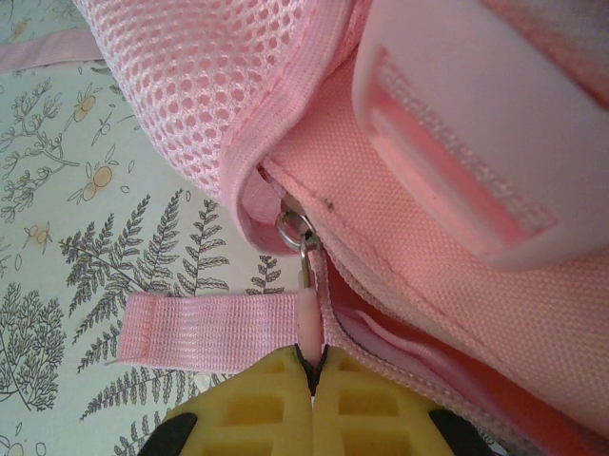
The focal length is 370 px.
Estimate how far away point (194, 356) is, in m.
0.130
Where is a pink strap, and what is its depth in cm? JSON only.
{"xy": [223, 332], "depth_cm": 12.9}
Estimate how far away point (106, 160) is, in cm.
18.6
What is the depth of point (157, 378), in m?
0.133
